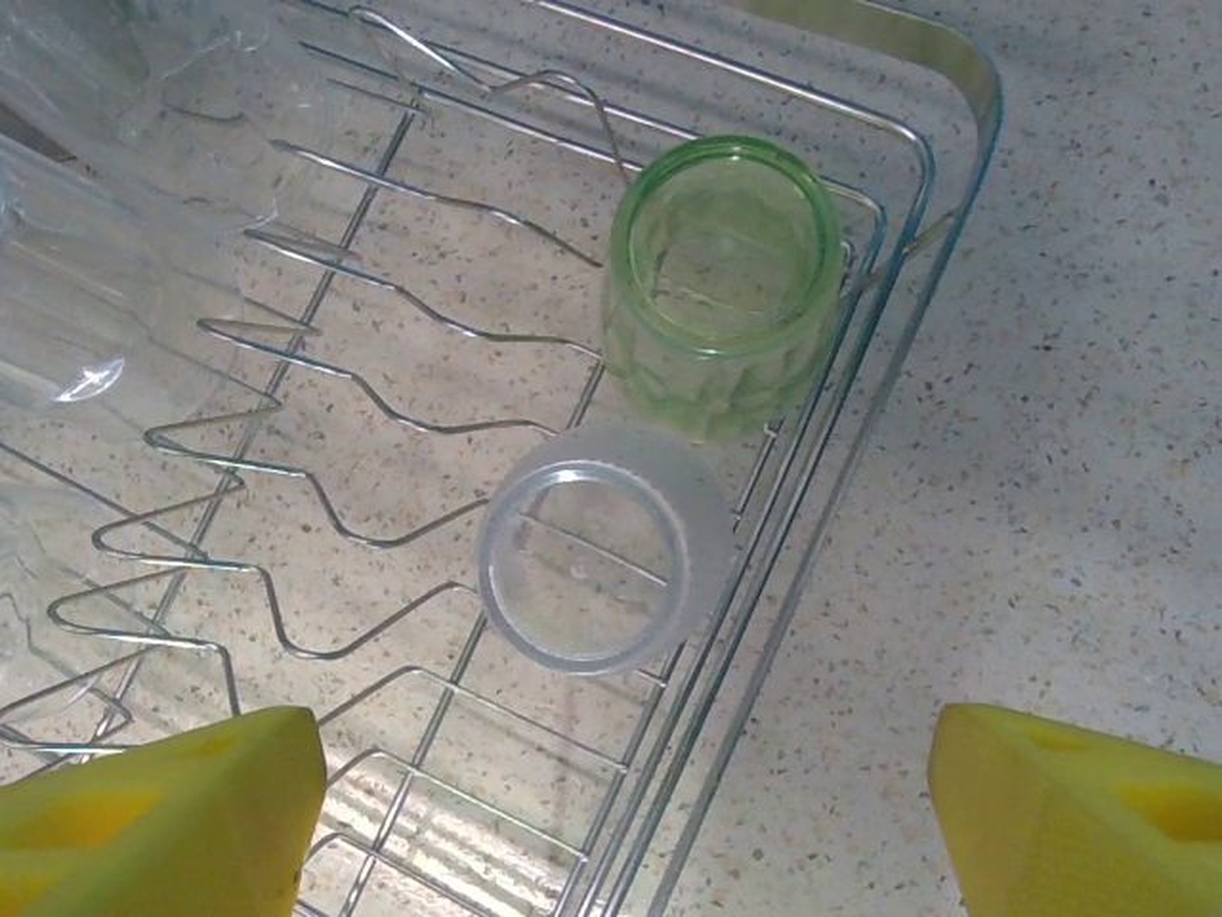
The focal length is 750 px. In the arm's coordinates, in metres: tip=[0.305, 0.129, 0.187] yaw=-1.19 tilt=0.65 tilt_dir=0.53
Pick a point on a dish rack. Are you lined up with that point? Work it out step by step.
Dish rack: at (961, 73)
Where the gripper would land if it went straight down: (677, 651)
Gap right in the image ≈ 0.072 m
Gap up in the image ≈ 0.137 m
Image right, in the arm's axes = (cos(yaw), sin(yaw)) = (cos(-1.19), sin(-1.19)) = (0.372, -0.928)
Image up, in the arm's axes = (-sin(yaw), cos(yaw)) = (0.928, 0.372)
Move = gap right × image right + gap up × image up = 0.072 × (0.372, -0.928) + 0.137 × (0.928, 0.372) = (0.154, -0.016) m
New position = tip + move = (0.305, 0.129) + (0.154, -0.016) = (0.459, 0.113) m
Length of the move = √(0.154² + (-0.016)²) = 0.155 m
Lined up (within 0.02 m)? 0.155 ≥ 0.02, so no
